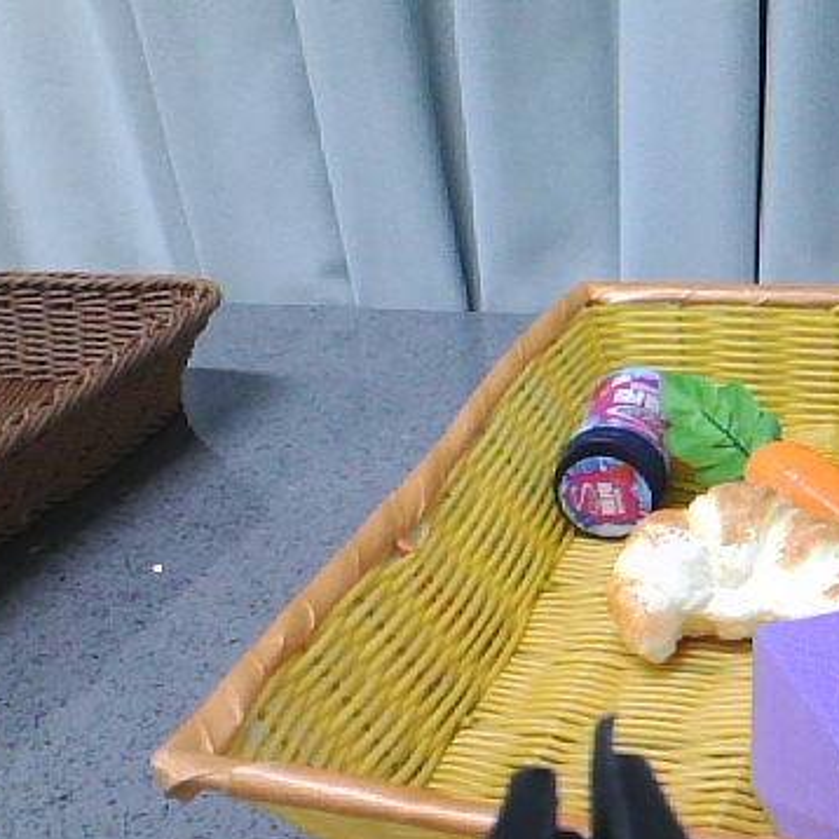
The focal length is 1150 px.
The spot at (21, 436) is 6.3 centimeters above the table.
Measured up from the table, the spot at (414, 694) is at 3.1 centimeters.
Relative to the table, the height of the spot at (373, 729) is 3.6 centimeters.
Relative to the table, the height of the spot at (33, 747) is 0.0 centimeters.
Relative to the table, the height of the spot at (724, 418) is 5.2 centimeters.
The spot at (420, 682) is 3.0 centimeters above the table.
